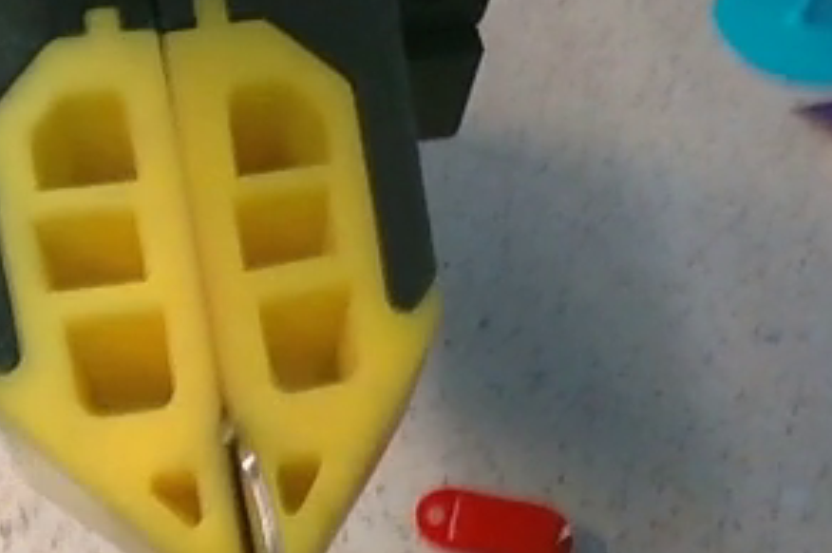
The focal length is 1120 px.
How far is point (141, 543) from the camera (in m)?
0.118
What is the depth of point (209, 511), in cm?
11.7
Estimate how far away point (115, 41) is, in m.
0.118
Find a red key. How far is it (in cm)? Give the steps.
Pixel: (525, 534)
Endpoints: (417, 505), (570, 549)
Apparent size = √((570 − 417)² + (549 − 505)²) = 159 px
Physical size ≈ 4.9 cm
Depth = focal length × physical size ÷ apparent size = 1120 × 4.9 ÷ 159 = 34.5 cm
